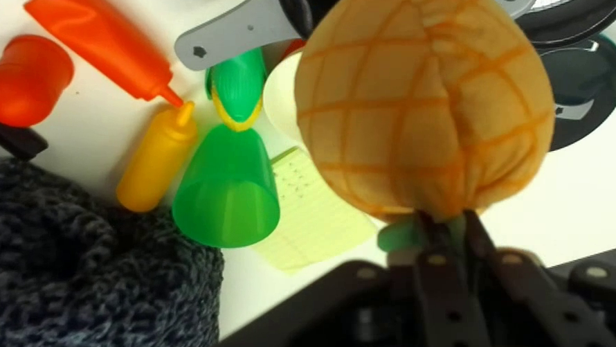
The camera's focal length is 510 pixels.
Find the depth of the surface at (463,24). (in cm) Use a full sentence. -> The surface at (463,24) has a depth from the camera of 14.5cm.
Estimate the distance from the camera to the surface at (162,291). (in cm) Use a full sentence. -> The camera sees the surface at (162,291) at a depth of 37.0cm.
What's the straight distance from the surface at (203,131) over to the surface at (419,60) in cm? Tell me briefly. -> Straight-line distance, the surface at (203,131) to the surface at (419,60): 30.7cm.
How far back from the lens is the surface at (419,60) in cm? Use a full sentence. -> Along the camera's viewing axis, the surface at (419,60) is 14.3cm out.
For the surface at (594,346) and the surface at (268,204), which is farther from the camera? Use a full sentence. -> In this photo, of the surface at (594,346) and the surface at (268,204), the more distant one is the surface at (268,204).
